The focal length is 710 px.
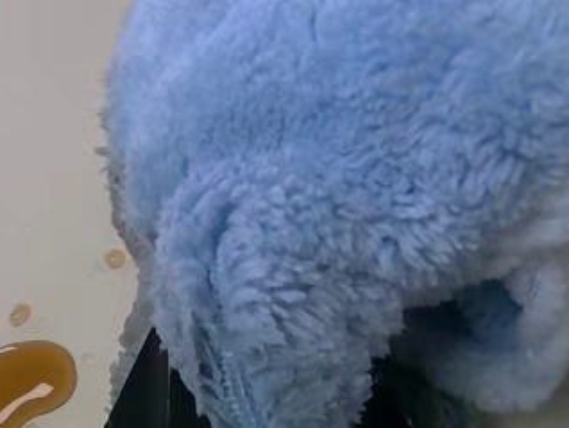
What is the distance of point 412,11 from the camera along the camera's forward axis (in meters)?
0.08

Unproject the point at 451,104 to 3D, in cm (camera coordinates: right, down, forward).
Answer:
(1.7, -1.1, 7.9)

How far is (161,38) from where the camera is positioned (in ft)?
0.30

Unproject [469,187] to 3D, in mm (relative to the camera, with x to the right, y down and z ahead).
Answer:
(19, -3, 77)

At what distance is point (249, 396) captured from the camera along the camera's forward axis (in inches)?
3.01

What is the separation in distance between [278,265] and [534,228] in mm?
29

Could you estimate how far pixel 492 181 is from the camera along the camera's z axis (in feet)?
0.26

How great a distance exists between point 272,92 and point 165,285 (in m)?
0.03

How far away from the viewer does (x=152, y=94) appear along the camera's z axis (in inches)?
3.46

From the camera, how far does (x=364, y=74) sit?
8.0cm

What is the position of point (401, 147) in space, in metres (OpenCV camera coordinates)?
(0.012, -0.007, 0.078)

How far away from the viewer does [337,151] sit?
79mm

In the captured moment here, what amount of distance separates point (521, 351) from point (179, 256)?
0.05m

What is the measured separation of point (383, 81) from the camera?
7.9 cm

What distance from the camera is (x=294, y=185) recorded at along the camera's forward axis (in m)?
0.08

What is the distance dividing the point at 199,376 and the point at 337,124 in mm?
32

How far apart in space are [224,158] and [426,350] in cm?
4.3
